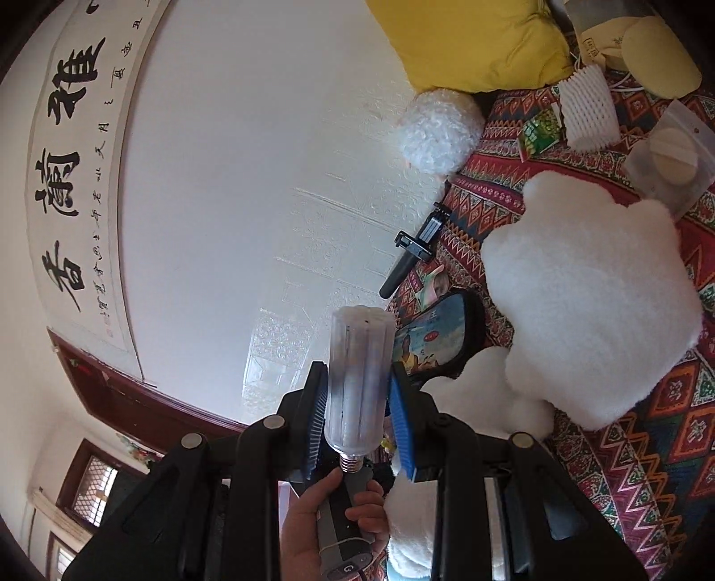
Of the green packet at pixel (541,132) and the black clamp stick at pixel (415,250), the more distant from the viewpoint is the black clamp stick.
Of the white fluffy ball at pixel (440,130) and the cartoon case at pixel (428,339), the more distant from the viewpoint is the white fluffy ball.
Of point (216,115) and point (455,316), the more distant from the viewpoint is point (216,115).
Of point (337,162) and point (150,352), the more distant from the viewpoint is point (150,352).
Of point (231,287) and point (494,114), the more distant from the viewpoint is point (231,287).
